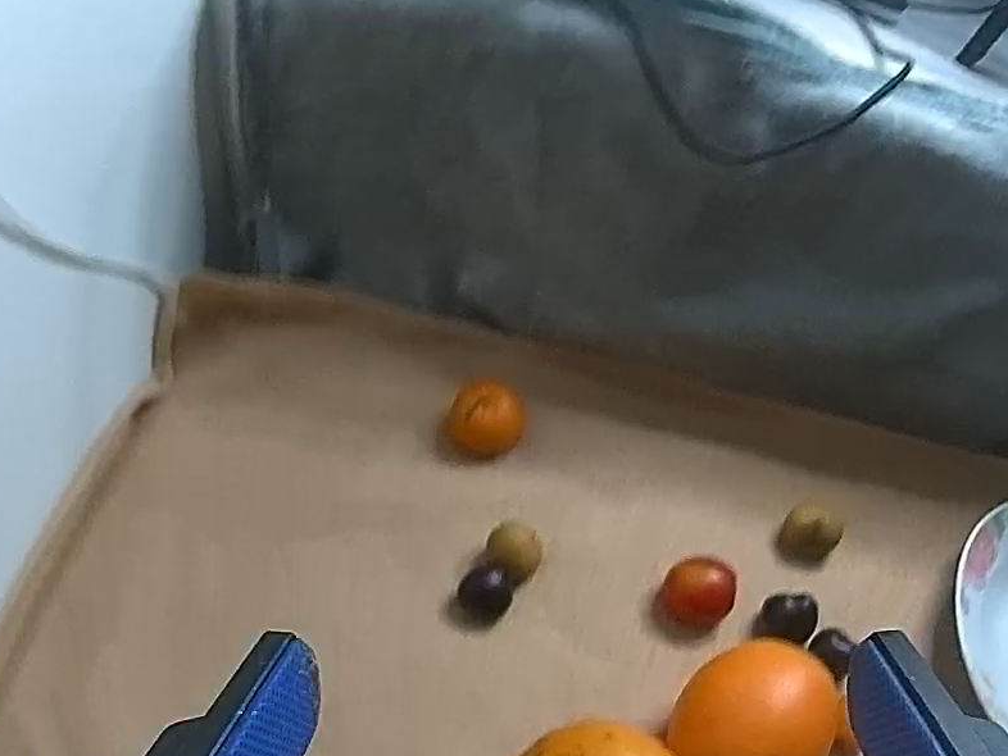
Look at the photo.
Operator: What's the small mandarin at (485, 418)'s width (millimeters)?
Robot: Maybe 37 millimeters.
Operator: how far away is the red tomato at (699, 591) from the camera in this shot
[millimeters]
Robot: The depth is 333 millimeters.
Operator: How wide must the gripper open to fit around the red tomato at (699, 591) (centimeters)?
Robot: About 3.4 centimeters across.
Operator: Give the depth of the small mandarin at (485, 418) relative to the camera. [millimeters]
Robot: About 366 millimeters.
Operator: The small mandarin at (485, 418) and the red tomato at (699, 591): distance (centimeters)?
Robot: About 12.6 centimeters.
